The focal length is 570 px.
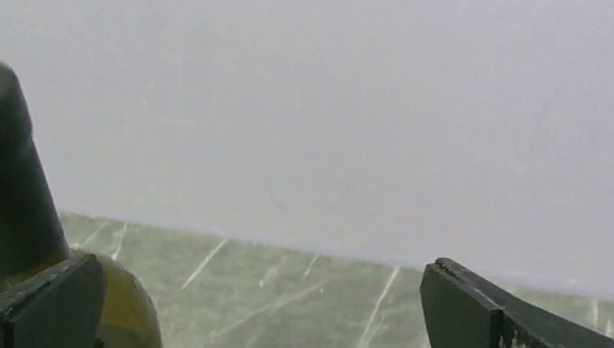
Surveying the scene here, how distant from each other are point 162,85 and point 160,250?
145 millimetres

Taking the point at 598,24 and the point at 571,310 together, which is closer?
the point at 598,24

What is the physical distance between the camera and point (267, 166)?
45.0 cm

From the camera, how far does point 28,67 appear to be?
1.401 feet

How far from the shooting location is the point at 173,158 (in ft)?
1.510

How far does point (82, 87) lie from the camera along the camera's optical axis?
0.430 meters

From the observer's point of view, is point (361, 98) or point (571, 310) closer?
point (361, 98)

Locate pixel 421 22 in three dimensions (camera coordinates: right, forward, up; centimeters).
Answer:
(7.0, 35.9, 9.3)

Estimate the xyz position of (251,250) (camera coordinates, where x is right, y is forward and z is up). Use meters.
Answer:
(-0.048, 0.485, -0.066)

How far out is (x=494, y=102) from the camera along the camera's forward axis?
38.4 centimetres

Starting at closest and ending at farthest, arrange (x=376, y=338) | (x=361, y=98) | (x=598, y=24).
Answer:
(x=598, y=24) → (x=361, y=98) → (x=376, y=338)

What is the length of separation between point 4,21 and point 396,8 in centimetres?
27.9

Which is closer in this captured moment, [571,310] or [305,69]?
[305,69]

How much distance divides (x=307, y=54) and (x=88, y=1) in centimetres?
15.5

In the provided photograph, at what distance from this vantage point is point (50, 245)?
163mm

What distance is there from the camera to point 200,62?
1.316 ft

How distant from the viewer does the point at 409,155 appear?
1.382 feet

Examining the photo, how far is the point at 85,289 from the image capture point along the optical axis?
136 millimetres

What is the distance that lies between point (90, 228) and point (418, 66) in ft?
1.025

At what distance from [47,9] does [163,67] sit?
0.291 ft

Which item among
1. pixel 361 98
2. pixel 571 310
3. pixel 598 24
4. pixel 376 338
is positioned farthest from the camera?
pixel 571 310

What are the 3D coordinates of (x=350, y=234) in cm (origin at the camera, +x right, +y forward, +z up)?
(3.6, 47.8, -5.1)

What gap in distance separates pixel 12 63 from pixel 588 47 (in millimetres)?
402
